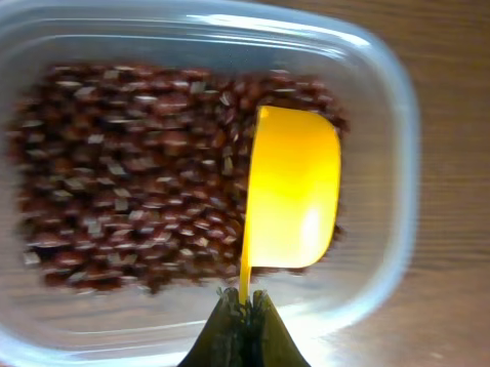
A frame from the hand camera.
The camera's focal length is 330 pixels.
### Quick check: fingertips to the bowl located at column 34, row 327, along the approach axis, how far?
4.8 centimetres

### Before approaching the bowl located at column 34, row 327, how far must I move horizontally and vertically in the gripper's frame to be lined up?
left: 10.8 centimetres, then down: 6.3 centimetres

